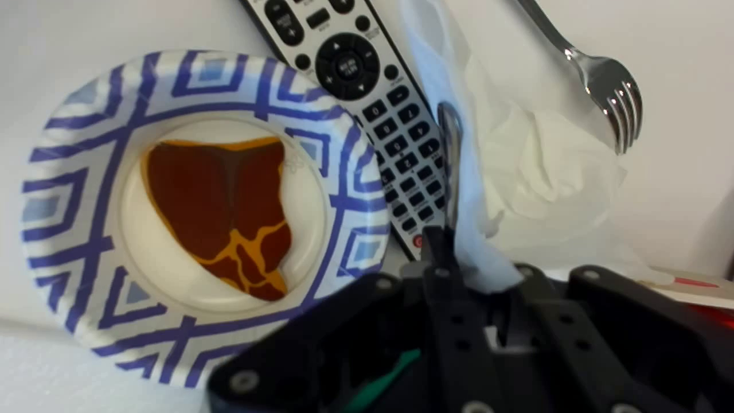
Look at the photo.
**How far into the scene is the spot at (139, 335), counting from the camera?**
The camera is 18.6 centimeters from the spot at (139, 335).

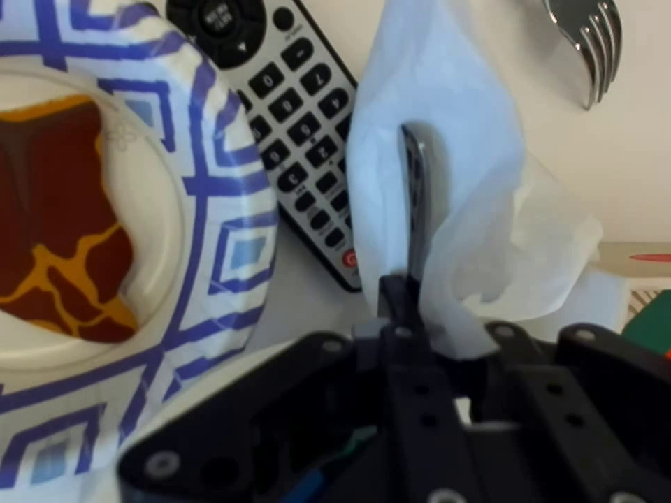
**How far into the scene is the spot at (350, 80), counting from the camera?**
The camera is 18.3 centimeters from the spot at (350, 80).

